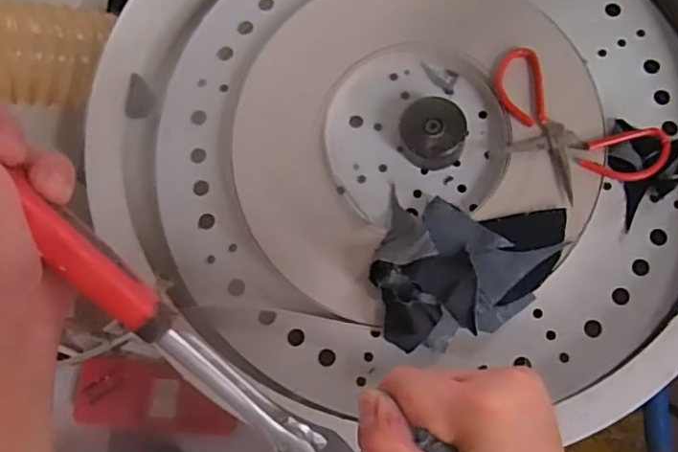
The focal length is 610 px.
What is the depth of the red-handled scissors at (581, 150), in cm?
60.9
